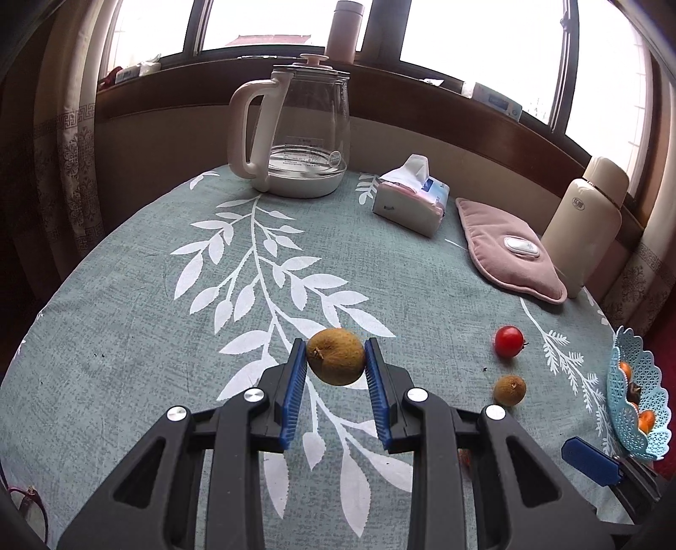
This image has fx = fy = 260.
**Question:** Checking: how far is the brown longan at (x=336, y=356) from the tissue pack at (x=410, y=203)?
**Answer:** 26.5 cm.

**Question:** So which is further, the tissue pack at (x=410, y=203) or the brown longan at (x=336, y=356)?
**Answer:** The tissue pack.

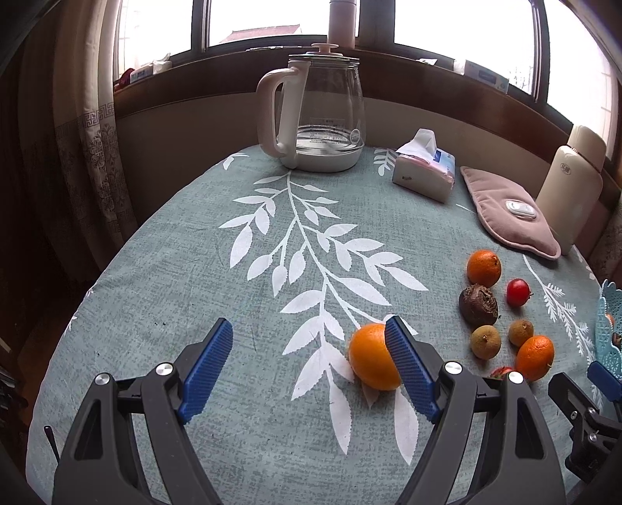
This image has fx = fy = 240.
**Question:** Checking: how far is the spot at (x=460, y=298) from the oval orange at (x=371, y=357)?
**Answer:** 11.4 cm.

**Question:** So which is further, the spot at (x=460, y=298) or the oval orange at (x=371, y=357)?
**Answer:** The spot at (x=460, y=298).

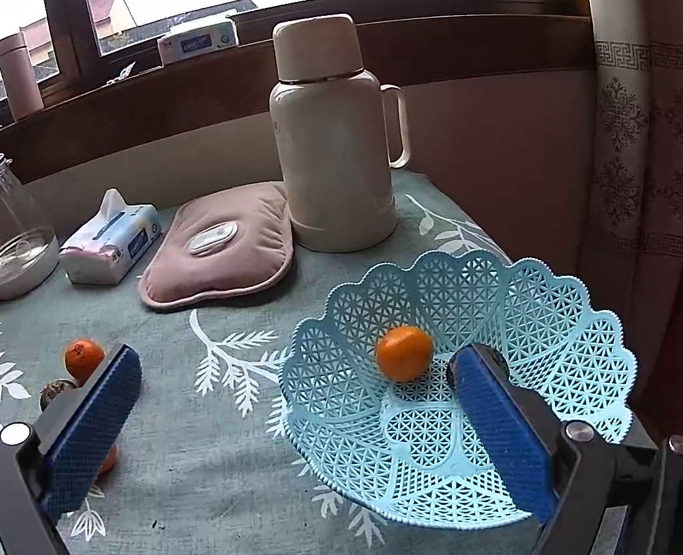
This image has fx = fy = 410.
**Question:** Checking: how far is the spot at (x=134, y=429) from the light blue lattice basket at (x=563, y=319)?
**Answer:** 32.4 cm.

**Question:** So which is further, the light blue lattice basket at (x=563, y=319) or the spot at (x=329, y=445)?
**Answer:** The light blue lattice basket at (x=563, y=319).

